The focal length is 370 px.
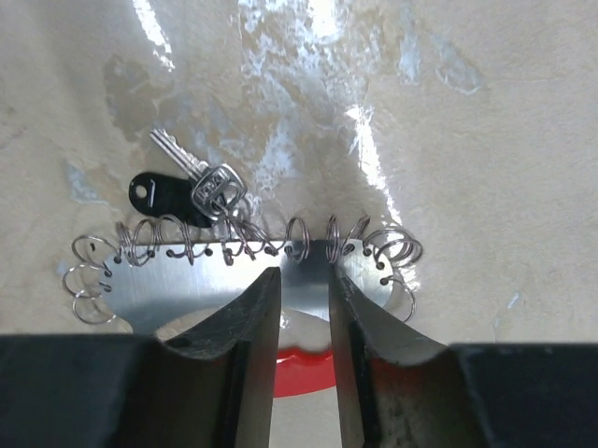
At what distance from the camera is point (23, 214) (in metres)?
0.188

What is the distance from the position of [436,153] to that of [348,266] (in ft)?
0.226

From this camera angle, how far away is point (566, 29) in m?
0.156

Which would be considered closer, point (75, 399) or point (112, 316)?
point (75, 399)

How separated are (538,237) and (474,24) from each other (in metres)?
0.103

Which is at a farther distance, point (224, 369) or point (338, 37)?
point (338, 37)

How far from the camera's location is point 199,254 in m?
0.188

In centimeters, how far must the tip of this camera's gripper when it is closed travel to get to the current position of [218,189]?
6.4

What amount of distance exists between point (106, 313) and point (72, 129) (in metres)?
0.097

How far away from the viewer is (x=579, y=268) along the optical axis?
18.0cm

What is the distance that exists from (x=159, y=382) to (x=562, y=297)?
20.6cm

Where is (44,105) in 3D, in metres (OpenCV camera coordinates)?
(-0.126, -0.060, 0.174)

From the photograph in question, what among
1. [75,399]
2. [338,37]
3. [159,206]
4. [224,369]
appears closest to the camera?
[75,399]

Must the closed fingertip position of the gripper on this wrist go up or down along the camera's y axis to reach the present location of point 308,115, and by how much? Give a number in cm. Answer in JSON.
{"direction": "up", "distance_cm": 7.1}

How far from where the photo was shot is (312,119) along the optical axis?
6.70 inches

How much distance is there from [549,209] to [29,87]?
0.255 metres

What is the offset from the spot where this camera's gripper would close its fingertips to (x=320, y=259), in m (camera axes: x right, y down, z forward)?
(0.009, -0.003, 0.036)

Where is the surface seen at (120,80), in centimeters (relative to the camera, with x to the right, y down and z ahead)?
(-8.7, -7.0, 17.0)

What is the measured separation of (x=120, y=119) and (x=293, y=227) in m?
0.098

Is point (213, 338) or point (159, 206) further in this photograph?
point (159, 206)

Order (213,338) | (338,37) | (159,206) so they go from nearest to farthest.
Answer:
(213,338)
(338,37)
(159,206)

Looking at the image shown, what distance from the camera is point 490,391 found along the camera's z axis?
0.101 feet

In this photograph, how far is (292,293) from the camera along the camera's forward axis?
0.625 ft

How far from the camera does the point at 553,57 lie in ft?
0.521

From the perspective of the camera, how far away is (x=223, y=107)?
0.560 ft

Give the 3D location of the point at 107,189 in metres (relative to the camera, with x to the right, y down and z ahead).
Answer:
(-0.099, -0.020, 0.183)

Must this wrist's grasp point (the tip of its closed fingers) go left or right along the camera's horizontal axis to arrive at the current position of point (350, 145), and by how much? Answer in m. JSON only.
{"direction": "right", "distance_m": 0.022}
